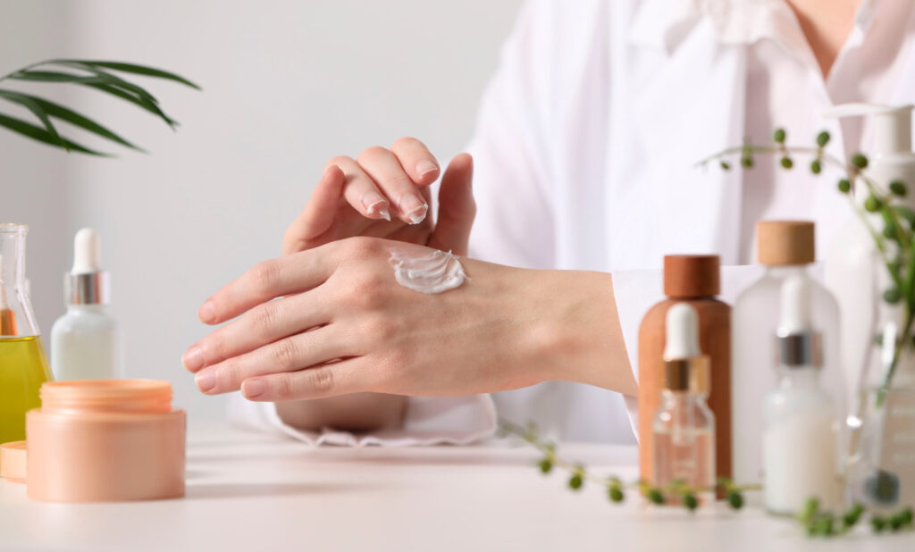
Input: Compare the dropper cap at [797, 326] with the small amber serum bottle at [684, 408] and say which is bigger.
A. the dropper cap
B. the small amber serum bottle
Output: B. the small amber serum bottle
Input: I need the length of the clear glass bottle at [760, 330].
A. 12.9 cm
B. 9.1 cm
Output: A. 12.9 cm
Input: For a 8 cm opening, is the clear glass bottle at [760, 330] narrow enough?
A. No
B. Yes
Output: B. Yes
Input: Find the true width of the small amber serum bottle at [684, 408].
A. 1.4 cm
B. 2.5 cm
Output: B. 2.5 cm
Input: Along its longest axis, how long is the white dropper bottle at [799, 414]?
A. 10.7 cm
B. 4.9 cm
Output: A. 10.7 cm
Input: The white dropper bottle at [799, 414] less wide than 7 cm?
A. No
B. Yes
Output: B. Yes
